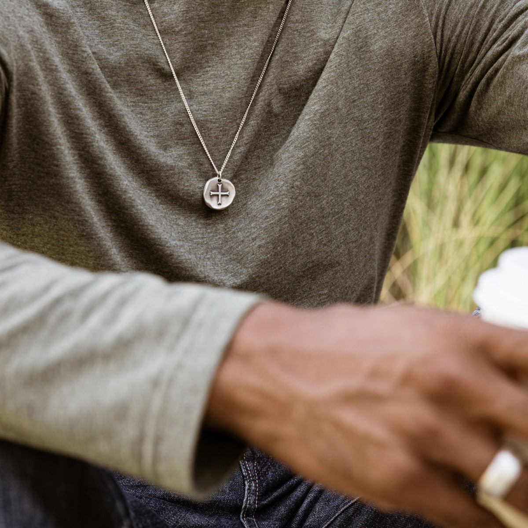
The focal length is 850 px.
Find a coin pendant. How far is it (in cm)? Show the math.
Pixel: (218, 193)
Edge pixels: (215, 209), (221, 177)
Size in pixels = √((221 − 215)² + (209 − 177)²) = 33 px
Actual size ≈ 2.0 cm
Distance = focal length × actual size ÷ size in pixels = 850 × 2.0 ÷ 33 = 51.5 cm
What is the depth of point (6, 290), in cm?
32.5
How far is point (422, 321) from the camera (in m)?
0.290
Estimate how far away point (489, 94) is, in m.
0.567
